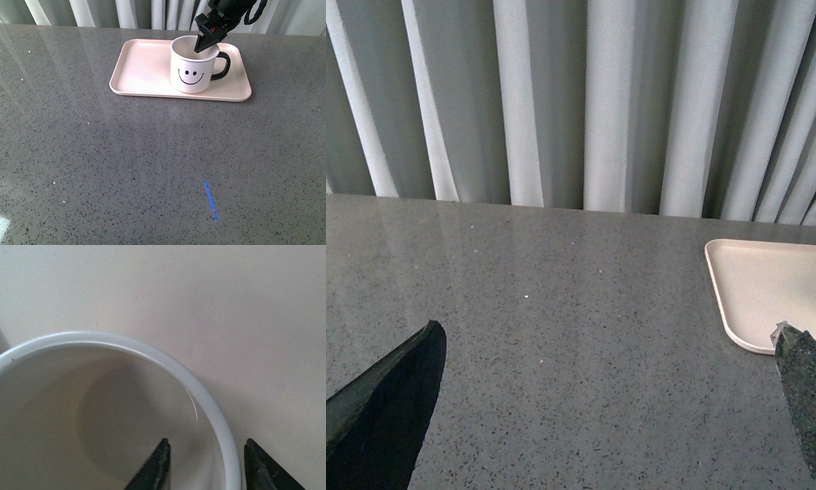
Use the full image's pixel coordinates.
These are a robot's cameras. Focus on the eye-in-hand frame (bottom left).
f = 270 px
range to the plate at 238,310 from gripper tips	3.8in
